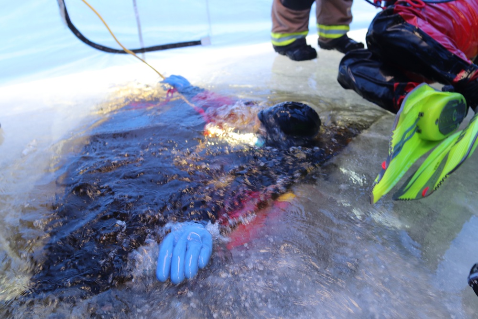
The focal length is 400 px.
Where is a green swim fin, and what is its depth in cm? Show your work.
Pixel: (418, 132)
Edge pixels: (370, 199), (448, 92)
Size in pixels = sqrt((448 - 370)**2 + (199 - 92)**2) = 132 px
Real size ~ 38.6 cm
Depth = focal length * real size / size in pixels = 400 * 38.6 / 132 = 117.0 cm
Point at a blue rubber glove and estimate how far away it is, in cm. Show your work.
Pixel: (183, 252)
Edge pixels: (161, 281), (203, 226)
Size in pixels = sqrt((203 - 161)**2 + (281 - 226)**2) = 69 px
Real size ~ 17.6 cm
Depth = focal length * real size / size in pixels = 400 * 17.6 / 69 = 102.0 cm
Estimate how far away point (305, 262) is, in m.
0.984
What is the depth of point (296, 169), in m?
1.334
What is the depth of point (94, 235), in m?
1.090
